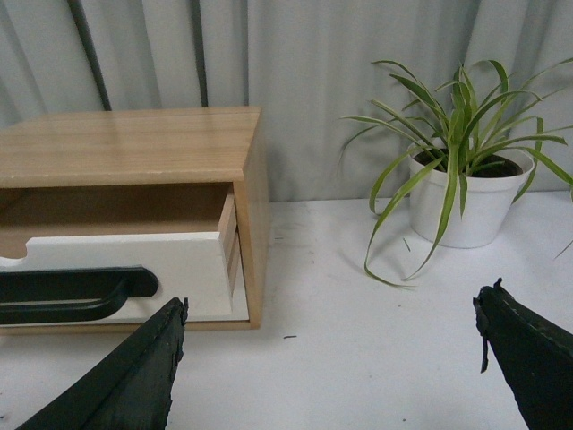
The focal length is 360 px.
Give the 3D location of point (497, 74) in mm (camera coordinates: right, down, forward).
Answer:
(342, -235, 573)

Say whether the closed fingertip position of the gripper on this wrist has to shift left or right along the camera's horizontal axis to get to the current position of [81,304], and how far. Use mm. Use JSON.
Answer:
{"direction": "left", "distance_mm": 160}

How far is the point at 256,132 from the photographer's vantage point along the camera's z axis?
0.455m

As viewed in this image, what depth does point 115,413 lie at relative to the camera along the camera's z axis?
0.229ft

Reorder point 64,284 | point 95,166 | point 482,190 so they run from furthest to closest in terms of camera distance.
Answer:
1. point 482,190
2. point 95,166
3. point 64,284

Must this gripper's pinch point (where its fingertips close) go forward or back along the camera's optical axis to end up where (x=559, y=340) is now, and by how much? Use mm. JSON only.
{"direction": "back", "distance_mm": 26}

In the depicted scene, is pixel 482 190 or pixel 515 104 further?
pixel 515 104

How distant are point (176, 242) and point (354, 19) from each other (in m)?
0.472

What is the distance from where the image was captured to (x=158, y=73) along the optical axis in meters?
0.564

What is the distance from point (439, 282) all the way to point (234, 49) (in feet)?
1.541

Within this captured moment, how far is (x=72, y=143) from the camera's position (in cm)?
41.3

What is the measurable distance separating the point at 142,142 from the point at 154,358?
371mm

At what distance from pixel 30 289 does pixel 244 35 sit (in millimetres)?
463

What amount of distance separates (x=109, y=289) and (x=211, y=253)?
8.5 centimetres

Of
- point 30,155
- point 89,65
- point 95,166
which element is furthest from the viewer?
point 89,65

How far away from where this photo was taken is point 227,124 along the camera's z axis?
1.548ft

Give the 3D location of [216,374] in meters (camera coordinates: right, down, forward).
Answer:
(-0.079, 0.172, 0.395)

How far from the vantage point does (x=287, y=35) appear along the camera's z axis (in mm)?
556

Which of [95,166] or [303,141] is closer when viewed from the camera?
[95,166]

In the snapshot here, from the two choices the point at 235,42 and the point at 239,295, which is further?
the point at 235,42

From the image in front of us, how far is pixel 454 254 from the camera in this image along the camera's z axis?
567mm

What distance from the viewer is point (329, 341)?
0.428 metres

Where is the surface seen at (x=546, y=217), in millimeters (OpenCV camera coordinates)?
(483, -4, 656)

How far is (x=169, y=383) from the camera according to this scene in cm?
9.1

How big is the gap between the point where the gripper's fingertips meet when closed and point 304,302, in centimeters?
39.7

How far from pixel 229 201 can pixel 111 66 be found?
38.1 centimetres

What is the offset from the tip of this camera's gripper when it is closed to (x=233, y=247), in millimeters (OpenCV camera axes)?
(-57, 4, 229)
